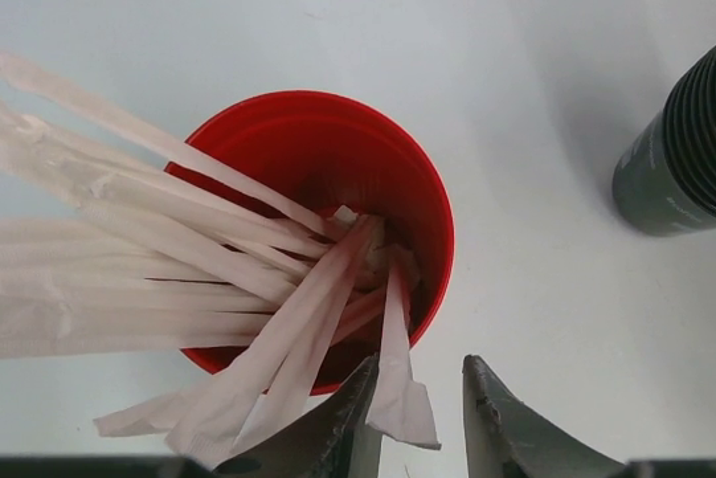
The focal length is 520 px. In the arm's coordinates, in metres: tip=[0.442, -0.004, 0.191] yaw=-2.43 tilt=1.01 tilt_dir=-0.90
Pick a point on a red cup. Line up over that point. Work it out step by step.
Red cup: pixel (322, 148)
Spot straight below the gripper: (408, 371)
Error right in the image ~ -0.039 m
Error up in the image ~ 0.097 m
Image right, in the arm's axes = (cos(yaw), sin(yaw)) = (cos(-2.43), sin(-2.43)) = (-0.757, -0.653)
Image up, in the arm's axes = (-sin(yaw), cos(yaw)) = (0.653, -0.757)
Move = error right * image right + error up * image up = -0.039 * (-0.757, -0.653) + 0.097 * (0.653, -0.757) = (0.093, -0.048) m
Target = tip + move = (0.442, -0.004) + (0.093, -0.048) = (0.535, -0.052) m
Distance to move = sqrt(0.093**2 + (-0.048)**2) = 0.105 m
Lined up before the move (within 0.02 m)? 0.105 >= 0.02, so no
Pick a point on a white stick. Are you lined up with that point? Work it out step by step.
White stick: pixel (21, 73)
Spot straight below the gripper: (408, 371)
Error right in the image ~ -0.091 m
Error up in the image ~ 0.067 m
Image right, in the arm's axes = (cos(yaw), sin(yaw)) = (cos(-2.43), sin(-2.43)) = (-0.757, -0.653)
Image up, in the arm's axes = (-sin(yaw), cos(yaw)) = (0.653, -0.757)
Move = error right * image right + error up * image up = -0.091 * (-0.757, -0.653) + 0.067 * (0.653, -0.757) = (0.113, 0.009) m
Target = tip + move = (0.442, -0.004) + (0.113, 0.009) = (0.555, 0.005) m
Distance to move = sqrt(0.113**2 + 0.009**2) = 0.113 m
Lined up (within 0.02 m)? 0.113 >= 0.02, so no
